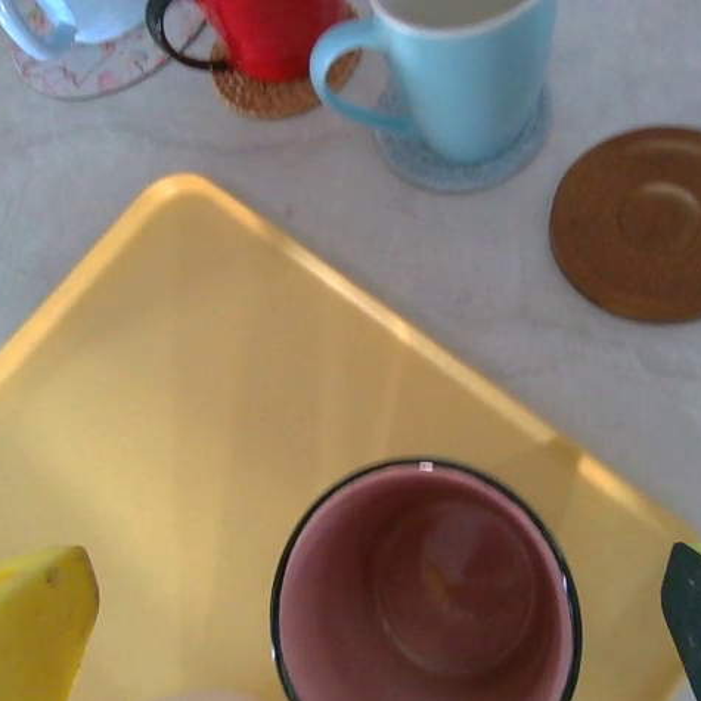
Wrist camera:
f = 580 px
After rotating the image 360 degrees, does the pale blue cup at pixel (468, 59) appear to the left of the blue handle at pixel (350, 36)?
Answer:
No
Suppose a fan blew on the yellow tray at pixel (205, 375) from the side that faces the centre of the picture. Which way would it get pushed, left or right?
Answer:
Left
With image rows numbered from the top starting at zero, is the row number of the pink cup at pixel (425, 594) larger than that of the blue handle?
Answer:
Yes
If I poke the right side of the pale blue cup at pixel (468, 59), as seen in the image, does it move closer to the blue handle?
Answer:
Yes
If the photo is trimmed a little at a time from the top, which of the pale blue cup at pixel (468, 59) or the pink cup at pixel (425, 594) gets cut off first?
Answer:
The pale blue cup
